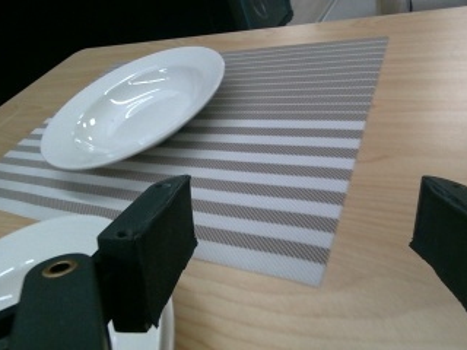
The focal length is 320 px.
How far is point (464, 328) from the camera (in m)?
0.153
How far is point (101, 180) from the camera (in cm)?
32.0
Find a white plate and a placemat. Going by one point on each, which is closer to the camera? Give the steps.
White plate: at (133, 107), depth ≈ 39.1 cm
Placemat: at (264, 149), depth ≈ 28.3 cm
Comparison: 28.3 < 39.1
Closer: placemat
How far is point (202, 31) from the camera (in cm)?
143.7
